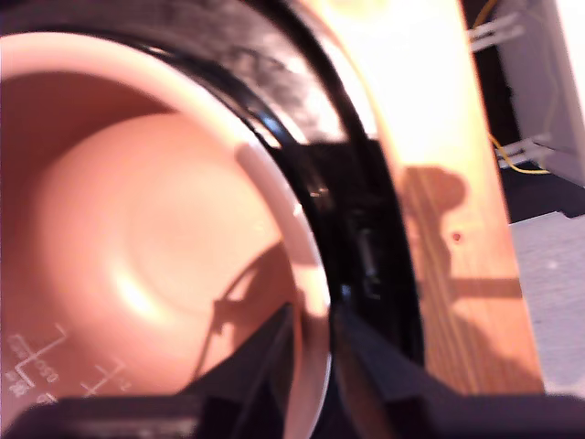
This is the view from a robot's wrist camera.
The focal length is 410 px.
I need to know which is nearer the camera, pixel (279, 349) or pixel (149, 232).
pixel (279, 349)
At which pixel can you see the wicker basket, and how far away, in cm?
Not visible
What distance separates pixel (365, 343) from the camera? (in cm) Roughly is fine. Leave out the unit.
10
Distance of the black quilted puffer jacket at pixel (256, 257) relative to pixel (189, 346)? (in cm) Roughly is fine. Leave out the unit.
No black quilted puffer jacket in view
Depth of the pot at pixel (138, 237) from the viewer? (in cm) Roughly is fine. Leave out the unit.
19
